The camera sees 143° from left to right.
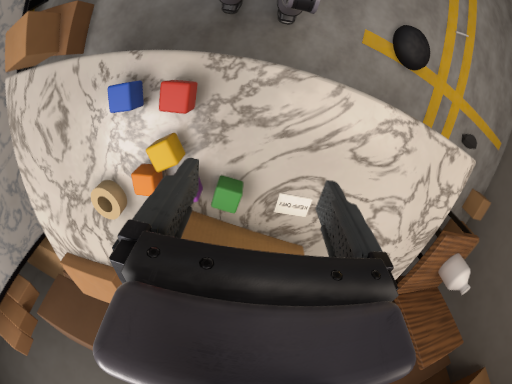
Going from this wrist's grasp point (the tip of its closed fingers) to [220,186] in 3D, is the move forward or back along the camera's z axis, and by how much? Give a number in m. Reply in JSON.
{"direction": "forward", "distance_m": 0.278}

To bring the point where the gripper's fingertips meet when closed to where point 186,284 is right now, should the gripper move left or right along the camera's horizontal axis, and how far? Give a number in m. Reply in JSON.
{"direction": "left", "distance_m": 0.023}

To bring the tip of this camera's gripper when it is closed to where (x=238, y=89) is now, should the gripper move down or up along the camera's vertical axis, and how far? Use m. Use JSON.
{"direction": "up", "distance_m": 0.200}

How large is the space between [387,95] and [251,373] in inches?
56.10

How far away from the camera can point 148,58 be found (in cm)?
32.6

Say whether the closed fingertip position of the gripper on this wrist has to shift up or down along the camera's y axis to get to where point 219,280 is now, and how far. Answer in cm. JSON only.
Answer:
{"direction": "down", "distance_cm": 3.1}

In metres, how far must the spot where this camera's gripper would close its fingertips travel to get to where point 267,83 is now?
0.301

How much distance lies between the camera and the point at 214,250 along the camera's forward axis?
0.210 feet

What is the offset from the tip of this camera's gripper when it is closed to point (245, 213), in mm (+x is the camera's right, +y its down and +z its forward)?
(-32, 62, 386)

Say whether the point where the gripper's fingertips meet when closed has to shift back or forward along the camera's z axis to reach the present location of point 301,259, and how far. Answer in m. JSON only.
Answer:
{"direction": "back", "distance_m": 0.087}

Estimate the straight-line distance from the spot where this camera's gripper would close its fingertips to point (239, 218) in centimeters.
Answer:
40.6

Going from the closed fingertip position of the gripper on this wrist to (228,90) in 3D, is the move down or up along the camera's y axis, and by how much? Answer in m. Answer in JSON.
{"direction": "up", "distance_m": 0.199}

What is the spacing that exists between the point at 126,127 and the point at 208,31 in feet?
2.709

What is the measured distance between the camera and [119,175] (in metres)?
0.474

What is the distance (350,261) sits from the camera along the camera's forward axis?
6.8 centimetres

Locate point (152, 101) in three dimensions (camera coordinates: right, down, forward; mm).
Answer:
(-226, -198, 379)

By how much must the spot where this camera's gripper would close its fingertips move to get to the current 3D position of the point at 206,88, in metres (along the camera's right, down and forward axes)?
(-0.104, -0.205, 0.218)

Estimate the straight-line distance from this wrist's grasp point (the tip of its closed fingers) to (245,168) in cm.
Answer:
32.1

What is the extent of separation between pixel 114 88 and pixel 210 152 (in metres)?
0.258

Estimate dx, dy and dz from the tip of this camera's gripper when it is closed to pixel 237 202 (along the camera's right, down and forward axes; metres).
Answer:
(-0.044, 0.028, 0.294)
